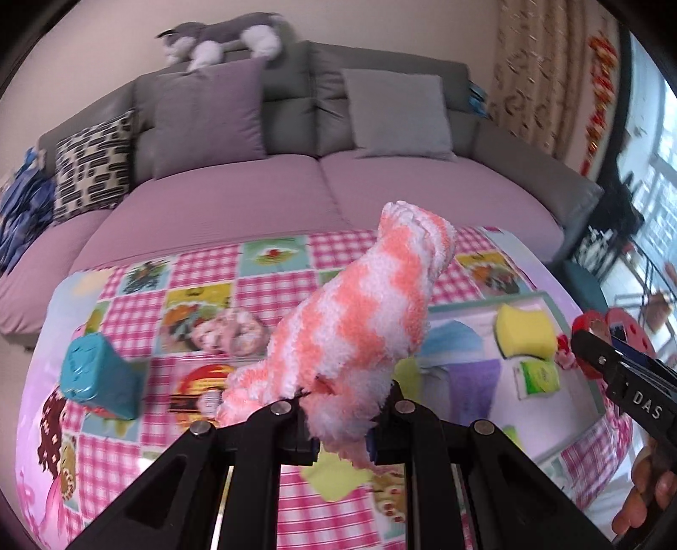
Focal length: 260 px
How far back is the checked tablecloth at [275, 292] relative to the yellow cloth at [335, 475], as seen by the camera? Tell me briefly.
Around 171 mm deeper.
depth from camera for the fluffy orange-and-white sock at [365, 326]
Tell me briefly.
78 mm or so.
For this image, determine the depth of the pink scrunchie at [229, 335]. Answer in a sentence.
Its depth is about 272 mm.
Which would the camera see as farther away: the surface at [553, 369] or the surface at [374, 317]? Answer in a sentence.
My answer is the surface at [553, 369].
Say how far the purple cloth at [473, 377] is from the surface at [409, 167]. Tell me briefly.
About 711 mm, straight-line.
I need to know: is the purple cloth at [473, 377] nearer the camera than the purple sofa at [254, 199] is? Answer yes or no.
Yes
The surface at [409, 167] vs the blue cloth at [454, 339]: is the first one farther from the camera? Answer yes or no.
Yes
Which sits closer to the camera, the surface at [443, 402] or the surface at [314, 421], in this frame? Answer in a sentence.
The surface at [314, 421] is in front.
